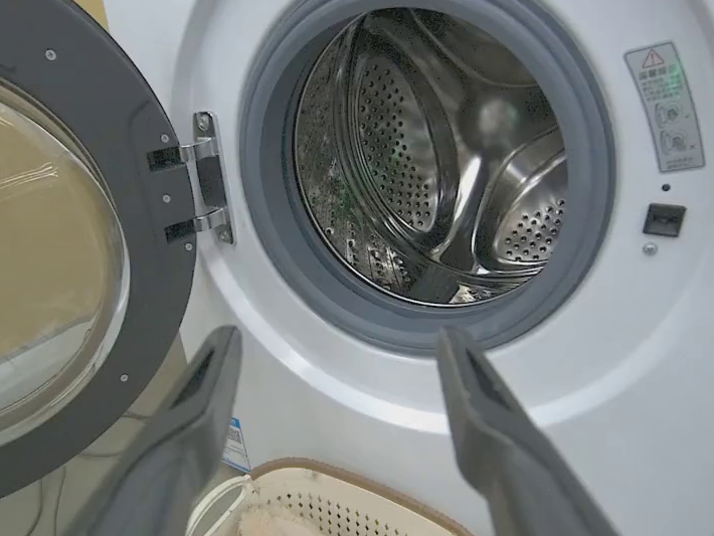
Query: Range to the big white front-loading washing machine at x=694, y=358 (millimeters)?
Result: I'd estimate 352mm.
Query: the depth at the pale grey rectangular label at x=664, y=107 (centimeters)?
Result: Around 30.9cm.
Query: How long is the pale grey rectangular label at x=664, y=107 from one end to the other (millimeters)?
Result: around 82mm
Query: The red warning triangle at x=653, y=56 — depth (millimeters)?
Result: Around 300mm.
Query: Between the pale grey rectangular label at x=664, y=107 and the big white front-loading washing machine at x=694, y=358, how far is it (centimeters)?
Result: Estimated: 17.8cm.
